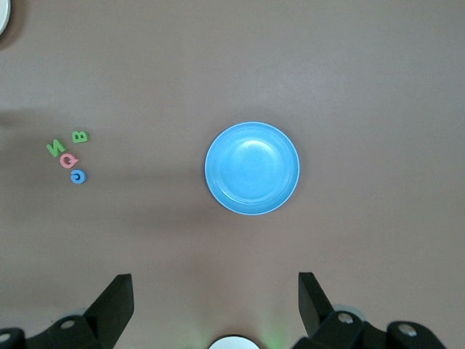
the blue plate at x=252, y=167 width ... 19.7 centimetres
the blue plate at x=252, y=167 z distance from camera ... 60.7 centimetres
